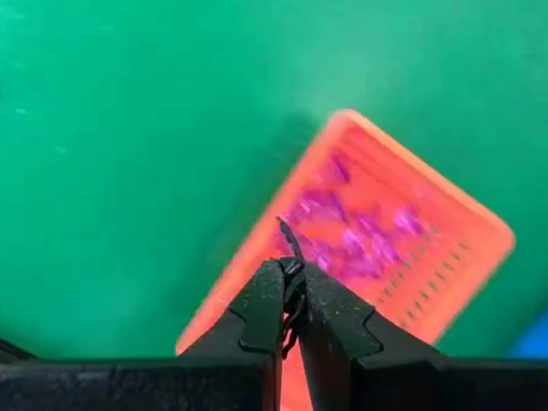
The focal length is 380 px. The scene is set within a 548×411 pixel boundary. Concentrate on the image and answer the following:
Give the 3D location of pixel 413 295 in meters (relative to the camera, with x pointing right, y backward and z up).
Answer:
(0.082, -0.229, -0.053)

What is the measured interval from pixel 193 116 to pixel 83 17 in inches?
3.06

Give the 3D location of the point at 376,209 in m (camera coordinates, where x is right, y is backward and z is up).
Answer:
(0.064, -0.245, -0.003)

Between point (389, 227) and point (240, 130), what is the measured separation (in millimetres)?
112

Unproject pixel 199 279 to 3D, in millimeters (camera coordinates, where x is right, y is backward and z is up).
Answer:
(-49, -245, -48)

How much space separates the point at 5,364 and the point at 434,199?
0.275 metres

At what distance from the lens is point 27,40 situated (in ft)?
0.657

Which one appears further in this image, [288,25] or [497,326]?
[497,326]

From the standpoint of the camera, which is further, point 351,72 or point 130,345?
point 130,345

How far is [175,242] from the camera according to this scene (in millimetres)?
237

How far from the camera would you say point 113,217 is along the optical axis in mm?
229

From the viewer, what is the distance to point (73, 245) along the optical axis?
0.752 ft

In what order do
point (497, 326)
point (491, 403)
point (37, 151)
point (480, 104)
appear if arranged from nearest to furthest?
point (491, 403)
point (37, 151)
point (480, 104)
point (497, 326)

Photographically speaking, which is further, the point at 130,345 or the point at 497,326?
the point at 497,326

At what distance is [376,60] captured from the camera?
22.8 centimetres

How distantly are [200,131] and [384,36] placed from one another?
0.121 metres

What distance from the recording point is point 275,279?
0.092m

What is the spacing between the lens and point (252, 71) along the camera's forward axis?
0.722 feet

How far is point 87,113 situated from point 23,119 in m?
0.037

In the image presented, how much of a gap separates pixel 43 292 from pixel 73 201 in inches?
2.53

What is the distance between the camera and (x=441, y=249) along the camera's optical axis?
0.757 feet

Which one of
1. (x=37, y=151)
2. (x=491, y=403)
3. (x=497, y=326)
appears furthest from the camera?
(x=497, y=326)

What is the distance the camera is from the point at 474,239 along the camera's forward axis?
0.214m
